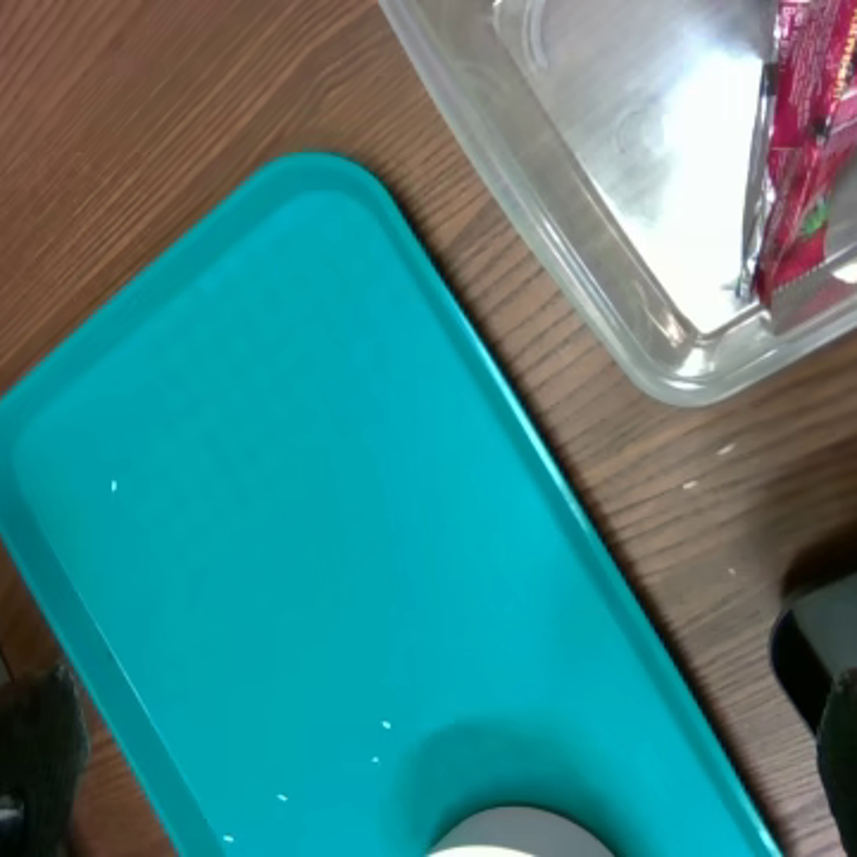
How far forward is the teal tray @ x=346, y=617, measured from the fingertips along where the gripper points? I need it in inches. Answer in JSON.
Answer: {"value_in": 9.4}
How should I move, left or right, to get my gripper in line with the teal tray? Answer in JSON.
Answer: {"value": "left"}
